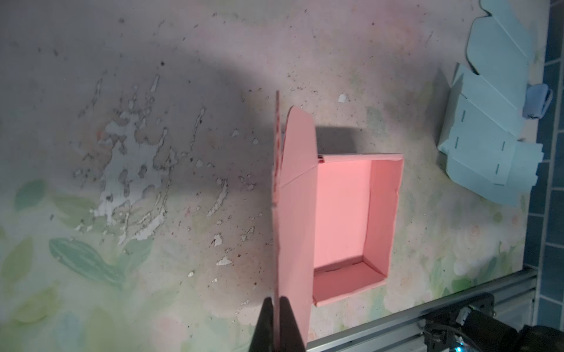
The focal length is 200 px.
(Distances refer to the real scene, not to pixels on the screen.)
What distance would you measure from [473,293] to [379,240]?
332 mm

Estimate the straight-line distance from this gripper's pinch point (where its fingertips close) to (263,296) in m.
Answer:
0.162

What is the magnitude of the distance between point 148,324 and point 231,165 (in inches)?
6.73

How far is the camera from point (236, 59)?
20.8 cm

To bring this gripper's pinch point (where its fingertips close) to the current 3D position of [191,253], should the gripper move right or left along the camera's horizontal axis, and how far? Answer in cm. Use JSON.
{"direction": "left", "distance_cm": 8.6}

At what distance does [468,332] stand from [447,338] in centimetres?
3.9

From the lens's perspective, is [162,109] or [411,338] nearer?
[162,109]

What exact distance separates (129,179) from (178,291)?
0.378 feet

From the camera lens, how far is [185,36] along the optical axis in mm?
190

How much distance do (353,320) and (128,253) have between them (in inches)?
12.03

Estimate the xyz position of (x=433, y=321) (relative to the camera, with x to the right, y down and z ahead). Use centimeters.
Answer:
(28.1, 21.2, 34.7)

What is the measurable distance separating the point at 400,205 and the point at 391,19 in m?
0.249

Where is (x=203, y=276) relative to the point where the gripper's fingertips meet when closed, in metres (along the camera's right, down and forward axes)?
(-0.076, 0.034, 0.119)

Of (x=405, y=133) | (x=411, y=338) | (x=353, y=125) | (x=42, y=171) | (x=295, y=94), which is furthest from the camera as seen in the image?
(x=411, y=338)

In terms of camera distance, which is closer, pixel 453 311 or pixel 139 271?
pixel 139 271

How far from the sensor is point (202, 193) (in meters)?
0.206

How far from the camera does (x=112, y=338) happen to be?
0.188 metres

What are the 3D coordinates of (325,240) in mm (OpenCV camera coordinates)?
(65, 59, 256)

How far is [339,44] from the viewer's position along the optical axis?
0.250 m

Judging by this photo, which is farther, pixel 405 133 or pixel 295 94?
pixel 405 133

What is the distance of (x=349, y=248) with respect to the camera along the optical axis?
27.0 cm

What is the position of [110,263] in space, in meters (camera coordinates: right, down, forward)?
(-0.152, 0.062, 0.183)

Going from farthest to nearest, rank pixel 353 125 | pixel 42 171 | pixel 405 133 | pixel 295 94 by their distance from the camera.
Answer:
1. pixel 405 133
2. pixel 353 125
3. pixel 295 94
4. pixel 42 171

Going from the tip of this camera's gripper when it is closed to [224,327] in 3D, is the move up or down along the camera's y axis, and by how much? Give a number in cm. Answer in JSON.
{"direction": "down", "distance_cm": 9.4}

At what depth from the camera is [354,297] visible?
29.2 centimetres

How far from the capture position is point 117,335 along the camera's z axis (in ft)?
0.622

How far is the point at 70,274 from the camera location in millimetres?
174
